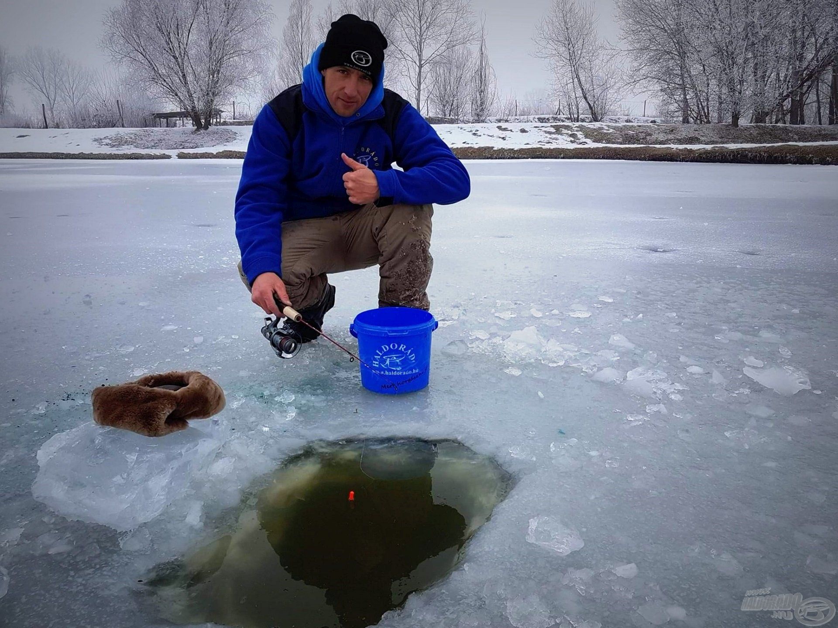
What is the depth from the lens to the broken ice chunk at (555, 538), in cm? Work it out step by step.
Opposite edges: (528, 523), (583, 546)
True size across the line of sight ≈ 12.5 cm
Size in pixels = sqrt((583 - 528)^2 + (546 - 523)^2) = 60 px
Focal length ≈ 560 px
Distance from the camera = focal length * true size / size in pixels = 560 * 12.5 / 60 = 116.7 cm
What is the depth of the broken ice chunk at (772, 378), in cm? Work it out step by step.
Opposite edges: (745, 375), (806, 376)
True size across the line of sight ≈ 20.4 cm
Size in pixels = sqrt((806 - 745)^2 + (376 - 375)^2) = 61 px
Distance from the camera = focal length * true size / size in pixels = 560 * 20.4 / 61 = 187.3 cm
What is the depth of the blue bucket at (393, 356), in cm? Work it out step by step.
Opposite edges: (350, 327), (437, 327)
True size across the line of sight ≈ 27.8 cm
Size in pixels = 437 - 350 = 87 px
Distance from the camera = focal length * true size / size in pixels = 560 * 27.8 / 87 = 178.9 cm
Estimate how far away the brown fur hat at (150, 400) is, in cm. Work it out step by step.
Opposite edges: (93, 419), (222, 388)
True size across the line of sight ≈ 33.5 cm
Size in pixels = sqrt((222 - 93)^2 + (419 - 388)^2) = 133 px
Distance from the camera = focal length * true size / size in pixels = 560 * 33.5 / 133 = 141.1 cm
